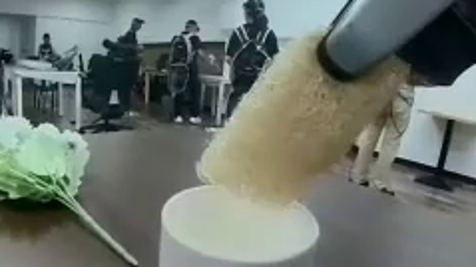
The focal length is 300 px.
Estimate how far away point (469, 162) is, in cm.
264.0
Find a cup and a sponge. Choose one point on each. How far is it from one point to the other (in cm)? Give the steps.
Cup: at (216, 236), depth ≈ 14.4 cm
Sponge: at (301, 118), depth ≈ 13.3 cm
Offset in the image plane ≈ 6.9 cm
Depth offset = 14.4 - 13.3 = 1.1 cm
Total distance = √(offset in the image plane² + depth offset²) = √(6.9² + 1.1²) = 7.0 cm
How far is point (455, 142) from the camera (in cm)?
273.4
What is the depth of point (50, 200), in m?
0.336
